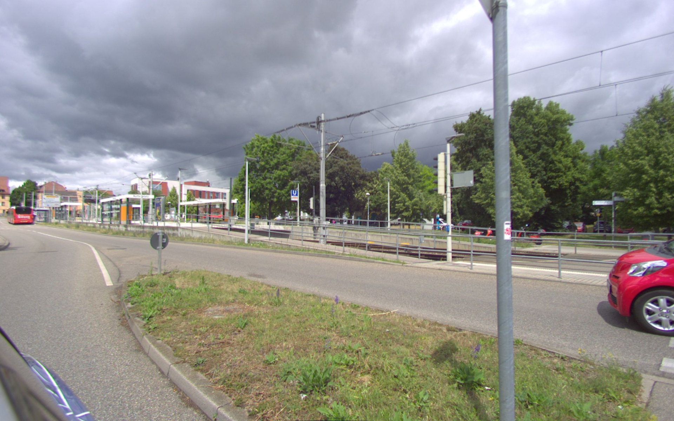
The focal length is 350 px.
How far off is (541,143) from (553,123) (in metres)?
2.50

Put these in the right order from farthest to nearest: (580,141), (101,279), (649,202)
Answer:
1. (580,141)
2. (649,202)
3. (101,279)

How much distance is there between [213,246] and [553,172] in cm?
2967

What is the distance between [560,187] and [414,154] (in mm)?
13674

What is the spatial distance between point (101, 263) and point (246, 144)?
41.5 m

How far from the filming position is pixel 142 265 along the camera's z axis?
10.6m

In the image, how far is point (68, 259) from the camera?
1224cm

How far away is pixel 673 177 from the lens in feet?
62.1

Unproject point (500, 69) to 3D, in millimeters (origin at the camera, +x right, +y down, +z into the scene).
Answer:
(929, -747, 1931)

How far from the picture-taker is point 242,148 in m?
50.9

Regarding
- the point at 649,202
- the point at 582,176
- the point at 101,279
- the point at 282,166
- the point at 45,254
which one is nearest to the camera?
the point at 101,279

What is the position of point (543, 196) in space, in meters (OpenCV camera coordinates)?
(15.76, -0.93, 26.02)

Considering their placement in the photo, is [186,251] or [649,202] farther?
[649,202]

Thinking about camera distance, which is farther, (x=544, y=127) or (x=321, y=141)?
(x=544, y=127)

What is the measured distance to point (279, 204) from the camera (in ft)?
174

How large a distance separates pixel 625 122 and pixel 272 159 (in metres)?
37.2

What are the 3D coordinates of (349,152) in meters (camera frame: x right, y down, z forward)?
(2.06, -6.37, 40.60)

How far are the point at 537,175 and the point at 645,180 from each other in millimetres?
10727

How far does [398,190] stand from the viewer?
32.3 metres

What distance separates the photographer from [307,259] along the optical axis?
38.8ft

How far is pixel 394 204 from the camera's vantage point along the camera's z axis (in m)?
33.1

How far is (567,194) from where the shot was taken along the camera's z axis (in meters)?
32.3

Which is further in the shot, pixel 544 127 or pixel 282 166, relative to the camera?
pixel 282 166
